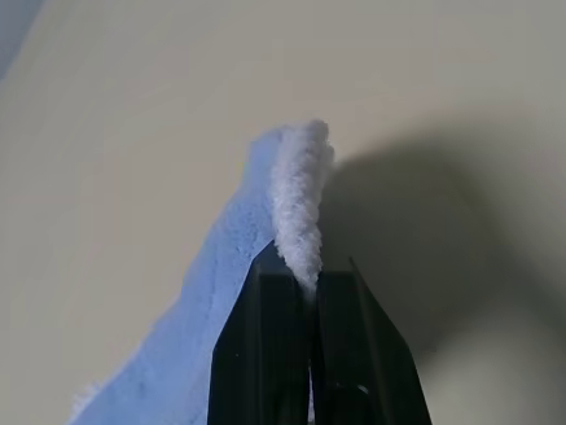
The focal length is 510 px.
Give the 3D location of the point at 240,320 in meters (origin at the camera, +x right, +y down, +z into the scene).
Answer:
(-0.008, 0.021, 0.098)

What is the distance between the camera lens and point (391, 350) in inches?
3.61

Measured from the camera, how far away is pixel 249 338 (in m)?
0.09

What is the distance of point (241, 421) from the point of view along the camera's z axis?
0.258ft

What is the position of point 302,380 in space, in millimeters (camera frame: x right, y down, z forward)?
(3, 29, 88)

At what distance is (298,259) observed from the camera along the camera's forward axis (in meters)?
0.12

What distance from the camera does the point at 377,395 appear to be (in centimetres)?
8.2

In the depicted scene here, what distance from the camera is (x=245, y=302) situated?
103 mm

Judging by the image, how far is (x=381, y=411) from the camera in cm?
8.0

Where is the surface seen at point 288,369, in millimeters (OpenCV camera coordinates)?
(1, 27, 87)

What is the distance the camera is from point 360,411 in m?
0.09

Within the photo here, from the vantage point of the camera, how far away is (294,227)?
125 millimetres
